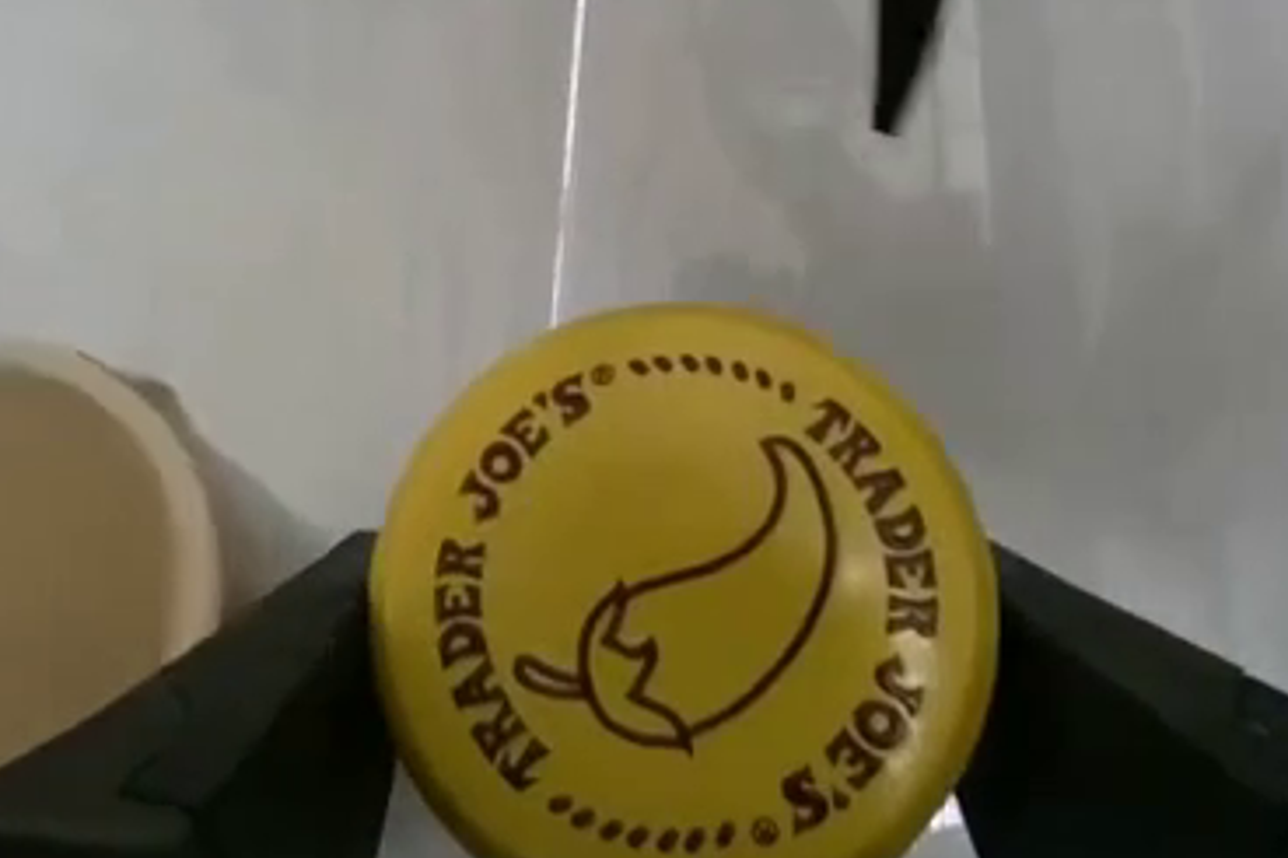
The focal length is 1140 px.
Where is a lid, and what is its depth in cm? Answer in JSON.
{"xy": [687, 583], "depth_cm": 8.2}
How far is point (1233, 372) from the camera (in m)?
0.212
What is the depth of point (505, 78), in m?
0.254
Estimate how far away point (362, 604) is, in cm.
8.9
